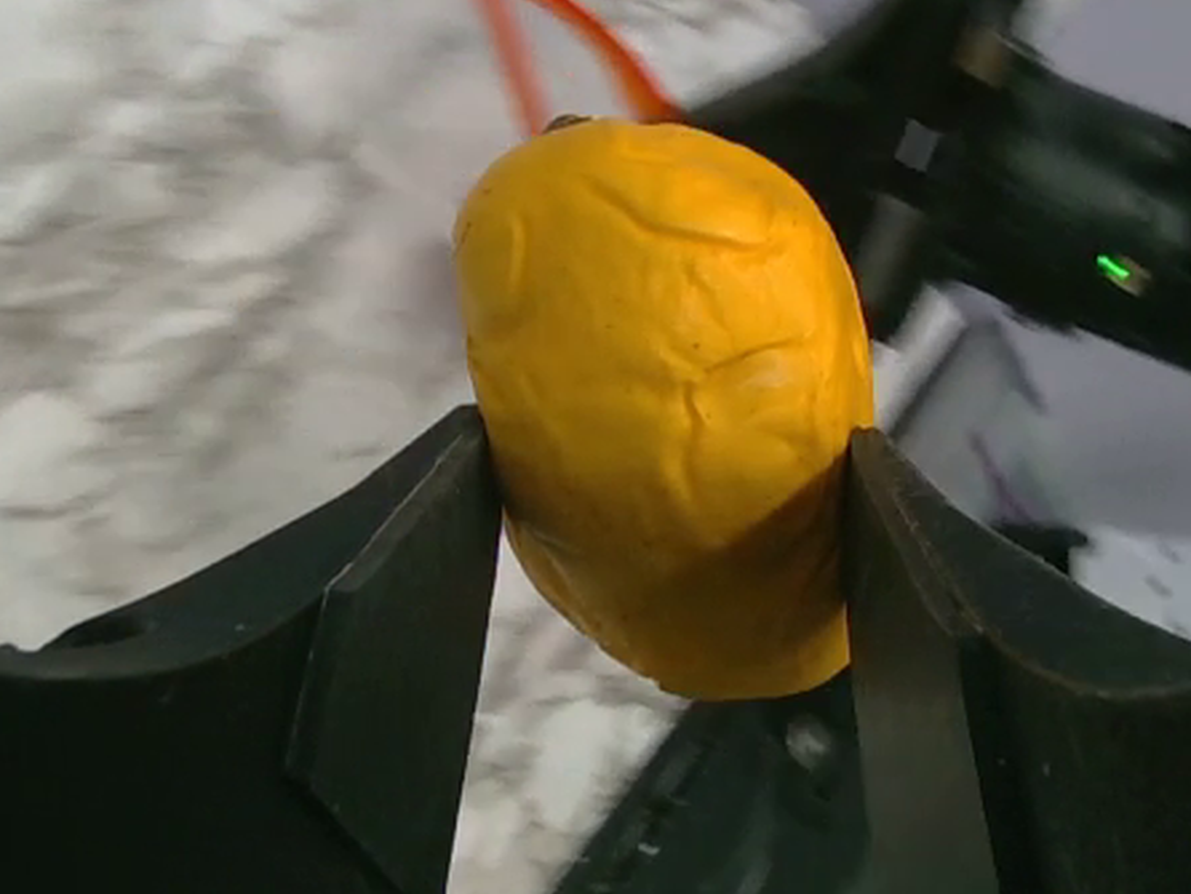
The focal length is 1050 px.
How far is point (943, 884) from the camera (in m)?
0.07
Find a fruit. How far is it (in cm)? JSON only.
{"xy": [658, 294], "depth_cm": 12.4}
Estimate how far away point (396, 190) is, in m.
0.45
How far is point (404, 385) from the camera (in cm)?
43.3
